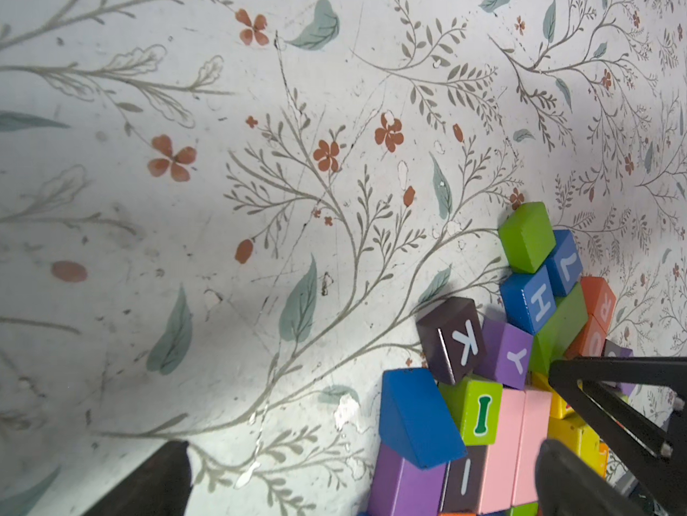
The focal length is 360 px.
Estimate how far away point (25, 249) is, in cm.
10.1
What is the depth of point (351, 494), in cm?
16.3
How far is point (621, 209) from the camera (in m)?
0.334
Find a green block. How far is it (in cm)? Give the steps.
Pixel: (524, 232)
Edges: (517, 208), (538, 269)
Size in pixels = sqrt((538 - 517)^2 + (269 - 208)^2) = 65 px
True size ≈ 3.7 cm
Depth = focal length * true size / size in pixels = 360 * 3.7 / 65 = 20.5 cm
